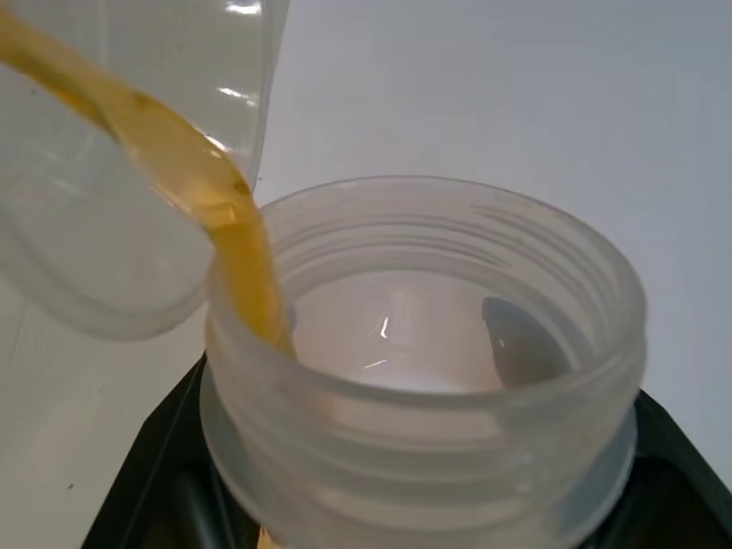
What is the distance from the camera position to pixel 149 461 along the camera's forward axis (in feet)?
0.206

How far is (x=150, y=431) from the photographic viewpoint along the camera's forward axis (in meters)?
0.067

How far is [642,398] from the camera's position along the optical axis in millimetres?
74

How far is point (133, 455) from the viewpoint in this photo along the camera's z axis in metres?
0.065

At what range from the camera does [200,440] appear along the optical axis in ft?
0.222

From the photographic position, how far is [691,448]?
6.9 centimetres

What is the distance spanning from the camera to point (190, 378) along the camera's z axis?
0.243 ft
